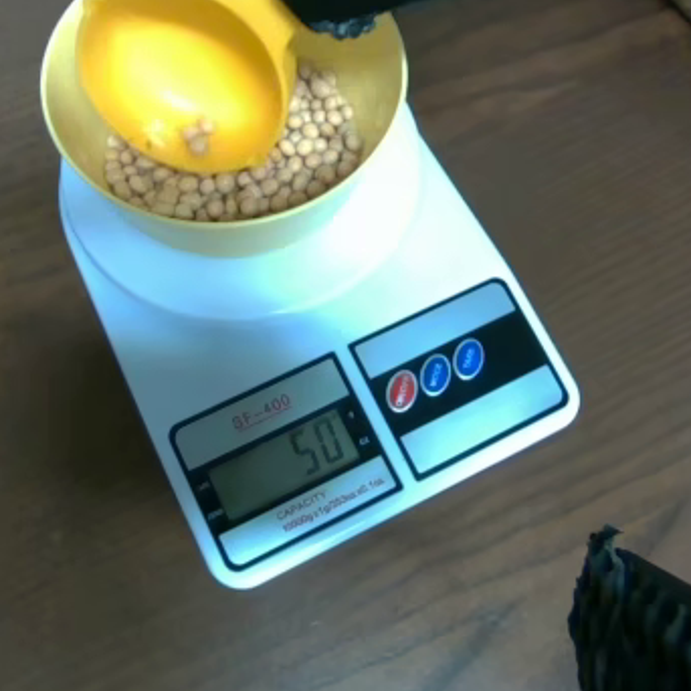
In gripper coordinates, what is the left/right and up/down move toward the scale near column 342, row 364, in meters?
The sideways and vertical offset from the gripper's axis to the scale near column 342, row 364 is 0.026 m right and 0.038 m down.

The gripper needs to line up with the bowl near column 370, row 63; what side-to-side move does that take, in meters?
0.034 m right to line up with the bowl near column 370, row 63.

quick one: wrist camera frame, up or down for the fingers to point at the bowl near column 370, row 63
Should be up.

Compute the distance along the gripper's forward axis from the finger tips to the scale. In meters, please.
0.146 m.

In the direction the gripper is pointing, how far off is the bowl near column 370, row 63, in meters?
0.182 m from the fingertips.

